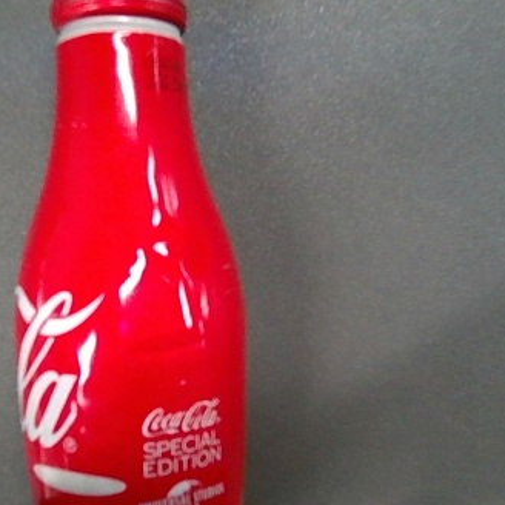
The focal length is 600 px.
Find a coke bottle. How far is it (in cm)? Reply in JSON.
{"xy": [128, 317], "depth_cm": 10.6}
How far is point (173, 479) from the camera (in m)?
0.112
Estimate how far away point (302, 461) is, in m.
0.161
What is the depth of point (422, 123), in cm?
14.7
